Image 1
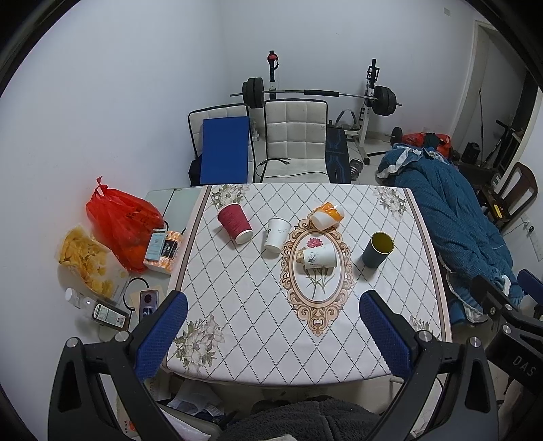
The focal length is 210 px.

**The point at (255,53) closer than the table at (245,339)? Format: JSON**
{"answer": false}

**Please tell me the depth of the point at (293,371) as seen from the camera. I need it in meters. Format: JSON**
{"answer_m": 0.43}

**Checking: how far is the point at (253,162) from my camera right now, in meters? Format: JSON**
{"answer_m": 1.36}

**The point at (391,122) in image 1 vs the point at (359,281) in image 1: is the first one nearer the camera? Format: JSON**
{"answer": false}

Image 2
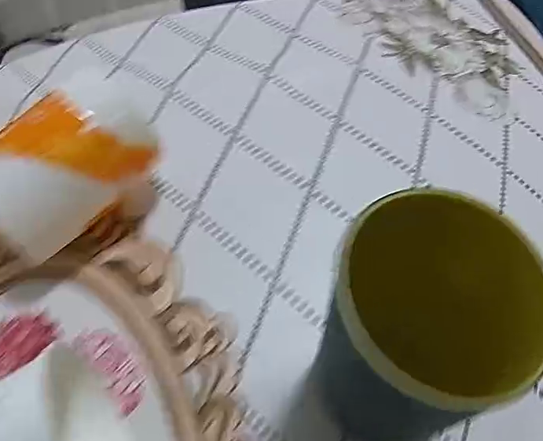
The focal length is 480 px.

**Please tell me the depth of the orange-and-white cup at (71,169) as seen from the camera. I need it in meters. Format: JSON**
{"answer_m": 0.22}

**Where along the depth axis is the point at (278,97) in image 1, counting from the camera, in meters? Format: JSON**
{"answer_m": 1.82}

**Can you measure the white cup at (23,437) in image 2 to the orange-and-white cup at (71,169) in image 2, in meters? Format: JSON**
{"answer_m": 0.13}

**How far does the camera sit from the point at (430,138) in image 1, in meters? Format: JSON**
{"answer_m": 1.74}

